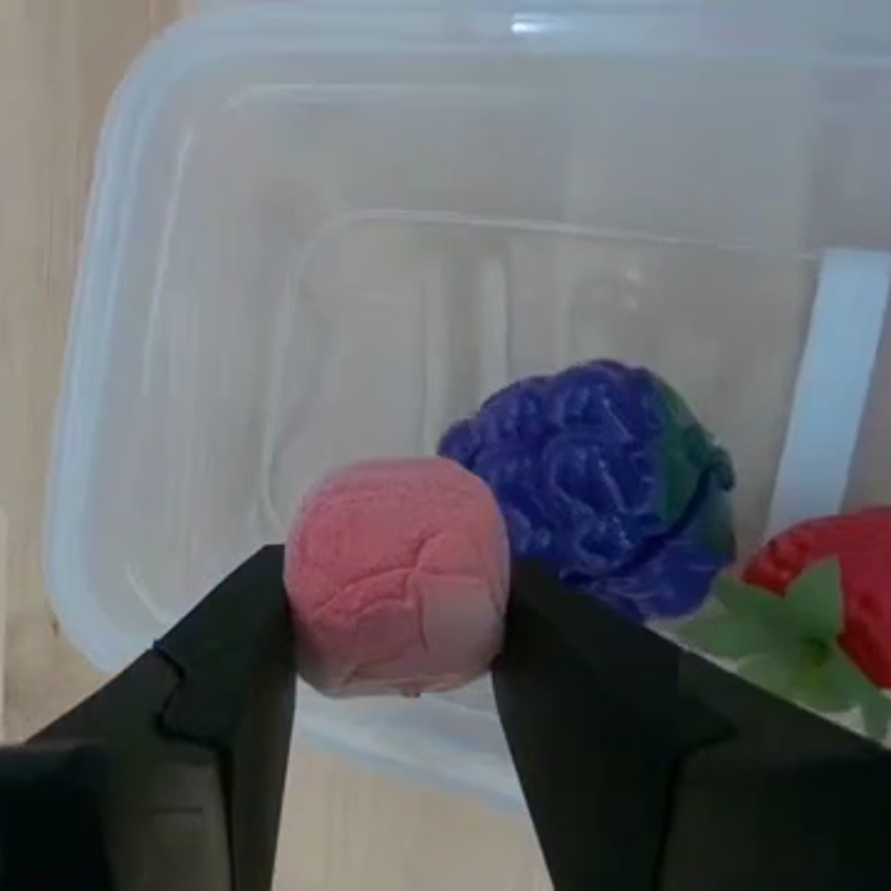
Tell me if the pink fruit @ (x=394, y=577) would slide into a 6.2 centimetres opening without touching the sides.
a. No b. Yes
b
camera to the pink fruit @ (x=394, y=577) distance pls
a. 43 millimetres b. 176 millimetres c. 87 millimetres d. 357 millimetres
c
